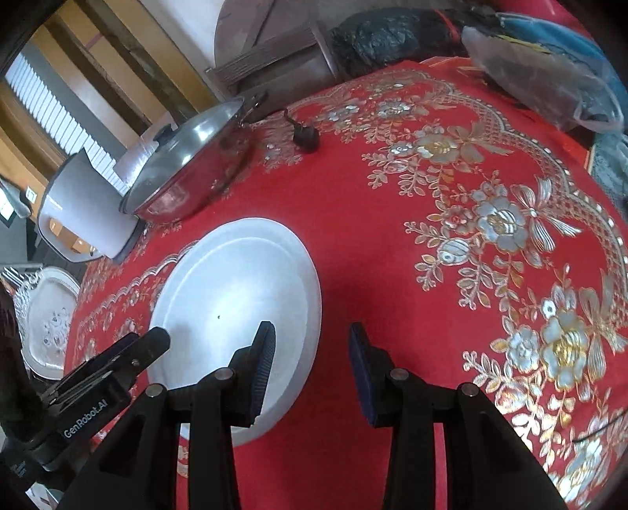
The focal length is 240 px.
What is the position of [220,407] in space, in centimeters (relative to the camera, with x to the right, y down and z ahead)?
(-2.7, 4.2, 6.0)

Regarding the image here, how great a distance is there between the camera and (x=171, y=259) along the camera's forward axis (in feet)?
0.980

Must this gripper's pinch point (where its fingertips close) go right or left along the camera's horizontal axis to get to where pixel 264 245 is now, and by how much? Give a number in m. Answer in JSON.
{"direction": "left", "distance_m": 0.033}

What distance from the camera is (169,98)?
648mm

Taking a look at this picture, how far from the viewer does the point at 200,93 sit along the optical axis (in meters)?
0.644

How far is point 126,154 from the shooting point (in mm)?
695

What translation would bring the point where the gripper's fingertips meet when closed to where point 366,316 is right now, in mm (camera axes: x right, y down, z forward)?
(36, -2, 29)

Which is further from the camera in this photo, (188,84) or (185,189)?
(188,84)

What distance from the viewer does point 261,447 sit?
13.7 cm

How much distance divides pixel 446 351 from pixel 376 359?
71 millimetres

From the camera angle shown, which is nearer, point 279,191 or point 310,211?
point 310,211

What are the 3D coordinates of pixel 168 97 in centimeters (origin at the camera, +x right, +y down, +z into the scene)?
(-55.3, -65.6, 64.2)

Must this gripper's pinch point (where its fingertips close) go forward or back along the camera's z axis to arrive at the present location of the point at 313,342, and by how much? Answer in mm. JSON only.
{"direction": "back", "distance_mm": 25}

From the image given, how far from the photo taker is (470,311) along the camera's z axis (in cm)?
12.8

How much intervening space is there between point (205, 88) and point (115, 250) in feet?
2.166

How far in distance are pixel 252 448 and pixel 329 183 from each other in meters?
0.249

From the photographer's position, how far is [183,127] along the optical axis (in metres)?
0.298

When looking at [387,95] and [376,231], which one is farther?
[387,95]

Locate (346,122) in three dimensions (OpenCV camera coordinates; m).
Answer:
(0.048, -0.198, 0.288)

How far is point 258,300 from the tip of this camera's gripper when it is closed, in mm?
75

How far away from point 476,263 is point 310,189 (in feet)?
0.568

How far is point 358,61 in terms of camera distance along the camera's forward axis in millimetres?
412

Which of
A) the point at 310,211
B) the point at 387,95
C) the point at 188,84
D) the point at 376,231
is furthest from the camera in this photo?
the point at 188,84

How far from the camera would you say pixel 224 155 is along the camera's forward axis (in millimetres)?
279

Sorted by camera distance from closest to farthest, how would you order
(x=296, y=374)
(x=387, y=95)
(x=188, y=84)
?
1. (x=296, y=374)
2. (x=387, y=95)
3. (x=188, y=84)

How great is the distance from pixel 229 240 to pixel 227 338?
0.272 feet

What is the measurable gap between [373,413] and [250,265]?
0.462ft
